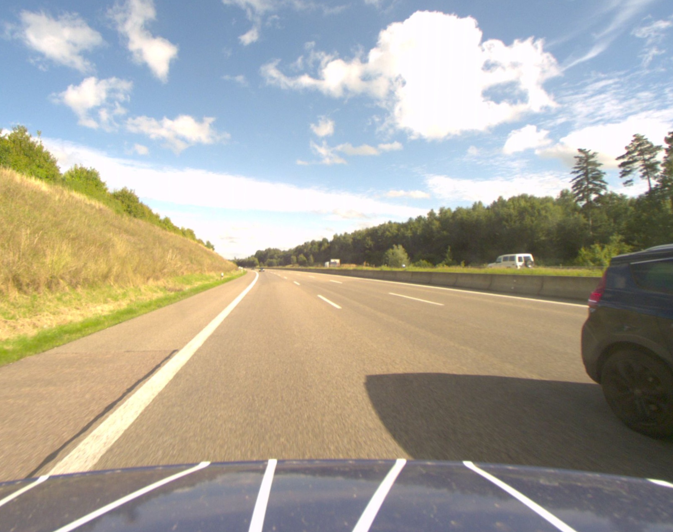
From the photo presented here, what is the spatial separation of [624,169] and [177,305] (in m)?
89.2

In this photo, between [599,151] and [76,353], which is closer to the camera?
[76,353]

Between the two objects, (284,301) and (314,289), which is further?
(314,289)

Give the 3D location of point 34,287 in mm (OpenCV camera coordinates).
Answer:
(-10402, 723, 11466)

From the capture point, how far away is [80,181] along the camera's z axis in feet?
140

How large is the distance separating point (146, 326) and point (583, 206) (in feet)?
308

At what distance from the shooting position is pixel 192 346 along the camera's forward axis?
770 cm

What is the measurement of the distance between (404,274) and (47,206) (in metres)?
27.3

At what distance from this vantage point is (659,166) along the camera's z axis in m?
74.4

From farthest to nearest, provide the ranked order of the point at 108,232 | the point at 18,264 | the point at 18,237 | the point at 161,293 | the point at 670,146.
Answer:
the point at 670,146, the point at 108,232, the point at 161,293, the point at 18,237, the point at 18,264

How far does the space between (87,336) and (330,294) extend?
1305 cm

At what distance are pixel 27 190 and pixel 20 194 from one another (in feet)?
9.97

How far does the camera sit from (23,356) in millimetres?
6225

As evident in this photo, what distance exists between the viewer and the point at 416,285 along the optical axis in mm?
25751

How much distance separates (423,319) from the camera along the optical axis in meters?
11.2

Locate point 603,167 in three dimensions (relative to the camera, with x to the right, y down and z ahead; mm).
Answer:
(51473, -19455, 86389)

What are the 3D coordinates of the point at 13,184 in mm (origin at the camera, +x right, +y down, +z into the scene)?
(-20931, -5290, 21384)

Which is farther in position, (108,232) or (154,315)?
(108,232)

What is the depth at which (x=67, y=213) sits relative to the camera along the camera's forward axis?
25.8m

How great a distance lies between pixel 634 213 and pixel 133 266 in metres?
99.9

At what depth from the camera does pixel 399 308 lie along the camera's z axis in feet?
45.5

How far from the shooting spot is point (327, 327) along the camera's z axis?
32.8 feet

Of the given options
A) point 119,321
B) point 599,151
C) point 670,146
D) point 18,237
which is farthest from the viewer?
point 599,151
